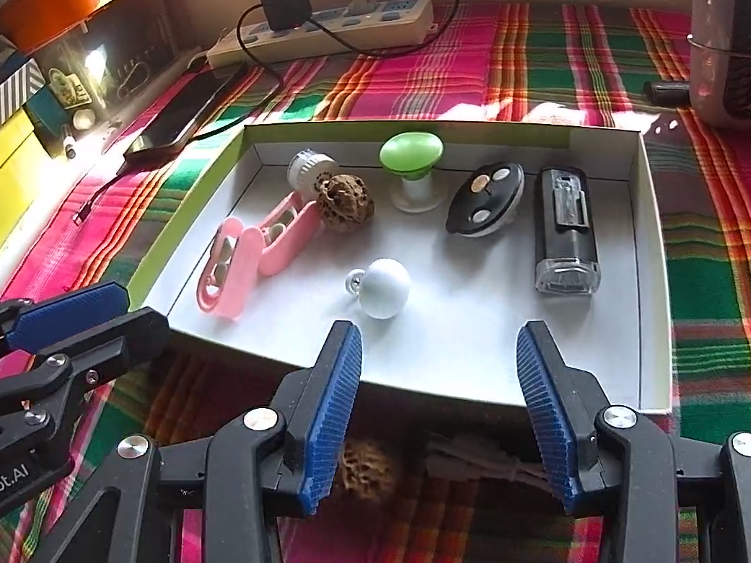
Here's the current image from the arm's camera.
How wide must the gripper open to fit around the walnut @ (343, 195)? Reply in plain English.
About 1.0 inches.

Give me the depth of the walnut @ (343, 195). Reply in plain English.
The walnut @ (343, 195) sits about 8.5 inches away.

